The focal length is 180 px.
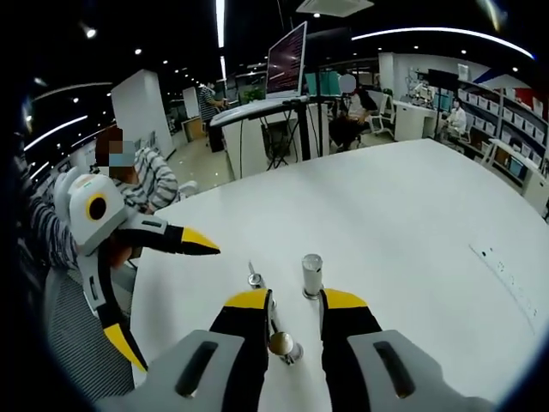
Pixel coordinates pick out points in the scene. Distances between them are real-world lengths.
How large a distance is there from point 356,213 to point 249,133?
168.6cm

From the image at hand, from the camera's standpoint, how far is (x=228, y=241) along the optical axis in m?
0.291

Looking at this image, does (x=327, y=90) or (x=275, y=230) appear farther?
(x=327, y=90)

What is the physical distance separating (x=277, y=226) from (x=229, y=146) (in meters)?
1.718

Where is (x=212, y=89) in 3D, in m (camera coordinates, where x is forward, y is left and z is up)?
(2.366, 1.215, 2.001)

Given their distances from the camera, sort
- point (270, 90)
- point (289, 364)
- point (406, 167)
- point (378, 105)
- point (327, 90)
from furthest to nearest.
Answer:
point (378, 105), point (327, 90), point (270, 90), point (406, 167), point (289, 364)

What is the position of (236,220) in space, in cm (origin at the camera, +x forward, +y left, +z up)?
(33.4, 9.2, -1.9)

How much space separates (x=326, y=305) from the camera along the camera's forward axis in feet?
0.264

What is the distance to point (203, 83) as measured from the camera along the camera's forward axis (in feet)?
12.347

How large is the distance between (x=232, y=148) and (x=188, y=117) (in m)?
3.730

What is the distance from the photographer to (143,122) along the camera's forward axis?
7.328ft

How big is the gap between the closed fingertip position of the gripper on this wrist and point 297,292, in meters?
0.090

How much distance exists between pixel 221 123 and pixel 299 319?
42.6cm

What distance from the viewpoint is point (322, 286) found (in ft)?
0.680

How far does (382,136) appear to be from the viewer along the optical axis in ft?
9.634

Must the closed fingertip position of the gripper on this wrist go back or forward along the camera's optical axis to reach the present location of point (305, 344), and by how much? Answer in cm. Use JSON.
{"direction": "forward", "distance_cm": 2.7}

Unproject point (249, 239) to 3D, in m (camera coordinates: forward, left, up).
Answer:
(0.290, 0.059, -0.047)

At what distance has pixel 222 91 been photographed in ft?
11.306

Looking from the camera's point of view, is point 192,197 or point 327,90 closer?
point 192,197

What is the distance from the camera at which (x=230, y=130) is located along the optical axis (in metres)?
1.653

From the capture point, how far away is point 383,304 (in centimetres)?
17.2

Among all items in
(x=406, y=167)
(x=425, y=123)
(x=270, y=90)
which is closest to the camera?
(x=406, y=167)

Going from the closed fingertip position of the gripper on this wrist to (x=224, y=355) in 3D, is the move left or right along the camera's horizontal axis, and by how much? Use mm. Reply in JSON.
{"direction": "left", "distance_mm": 26}

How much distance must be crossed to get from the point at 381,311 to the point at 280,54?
28.28 inches

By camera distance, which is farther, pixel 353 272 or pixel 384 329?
pixel 353 272

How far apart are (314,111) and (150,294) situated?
2025 millimetres

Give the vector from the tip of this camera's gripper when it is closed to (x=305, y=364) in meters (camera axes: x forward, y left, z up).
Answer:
(0.008, -0.017, -0.094)
